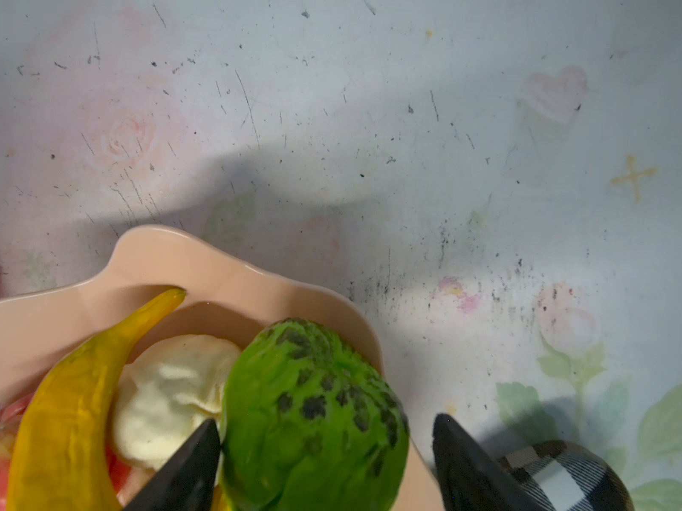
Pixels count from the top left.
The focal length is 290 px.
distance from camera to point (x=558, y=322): 191 mm.
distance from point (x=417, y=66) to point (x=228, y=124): 130 mm.
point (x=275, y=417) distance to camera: 76 mm.
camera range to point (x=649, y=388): 189 mm.
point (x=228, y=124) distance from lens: 195 mm.
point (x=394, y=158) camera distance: 193 mm.
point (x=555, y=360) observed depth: 190 mm.
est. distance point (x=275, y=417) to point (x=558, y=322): 193 mm.
